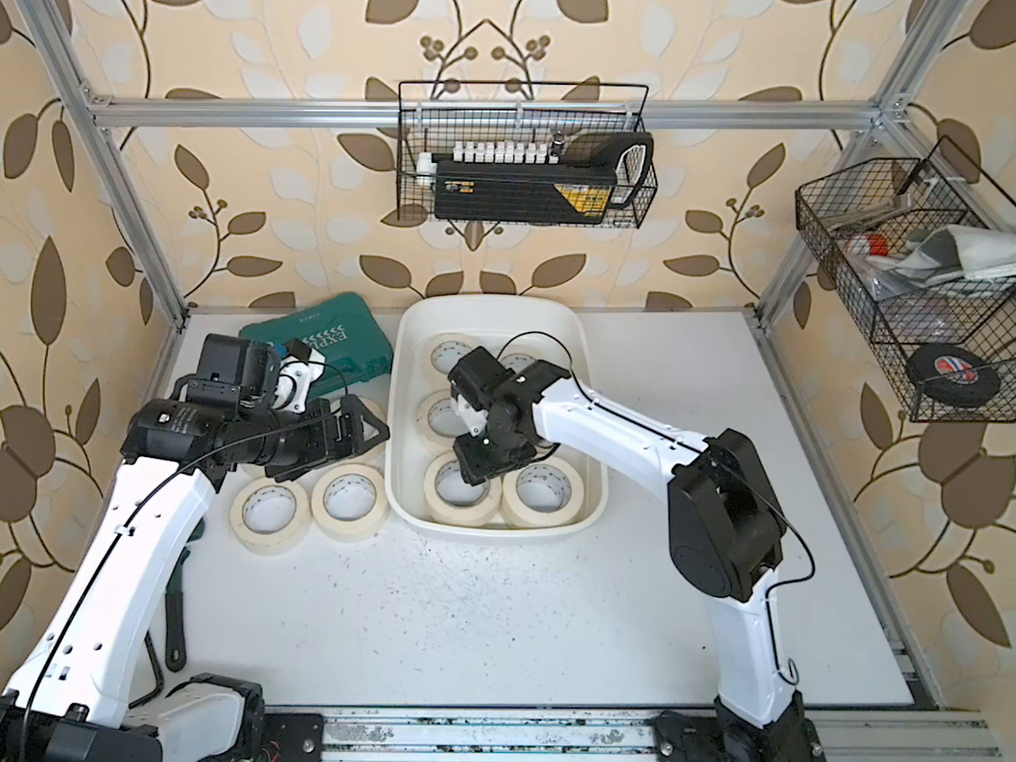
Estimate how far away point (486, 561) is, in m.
0.91
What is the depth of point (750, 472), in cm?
55.1
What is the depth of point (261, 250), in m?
1.15
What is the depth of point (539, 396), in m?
0.67
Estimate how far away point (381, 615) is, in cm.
86.5
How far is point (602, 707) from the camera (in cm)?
78.7
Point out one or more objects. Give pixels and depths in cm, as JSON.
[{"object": "black yellow box", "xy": [597, 176], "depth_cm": 84.9}]
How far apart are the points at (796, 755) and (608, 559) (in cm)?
30.7
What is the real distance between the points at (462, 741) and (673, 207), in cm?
89.0
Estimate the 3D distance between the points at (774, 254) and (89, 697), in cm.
123.3
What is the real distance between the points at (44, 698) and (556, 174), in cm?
78.3
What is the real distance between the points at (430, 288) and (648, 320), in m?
0.44
